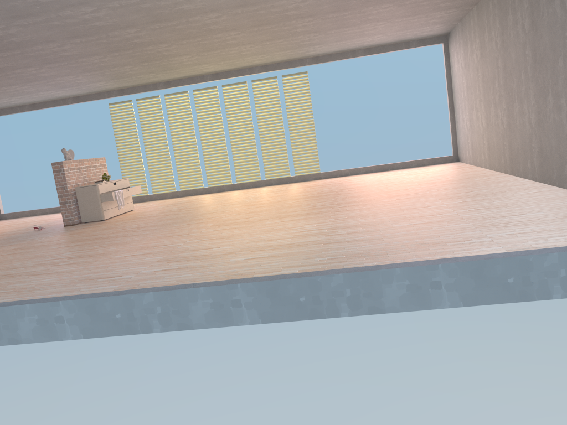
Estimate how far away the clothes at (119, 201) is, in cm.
826.5
